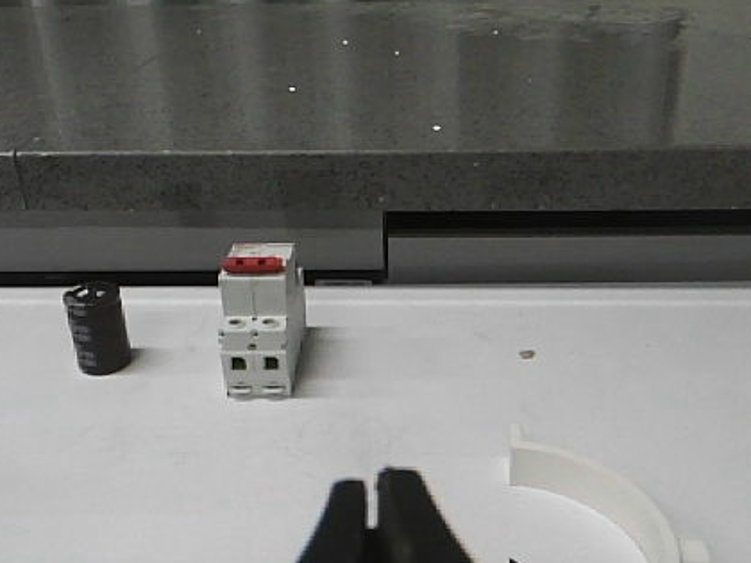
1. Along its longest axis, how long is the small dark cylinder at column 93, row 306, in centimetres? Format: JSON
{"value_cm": 5.2}
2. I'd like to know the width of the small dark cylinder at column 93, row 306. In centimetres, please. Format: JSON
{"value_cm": 2.7}
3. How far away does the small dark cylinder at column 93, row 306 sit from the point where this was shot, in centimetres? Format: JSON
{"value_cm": 48.3}
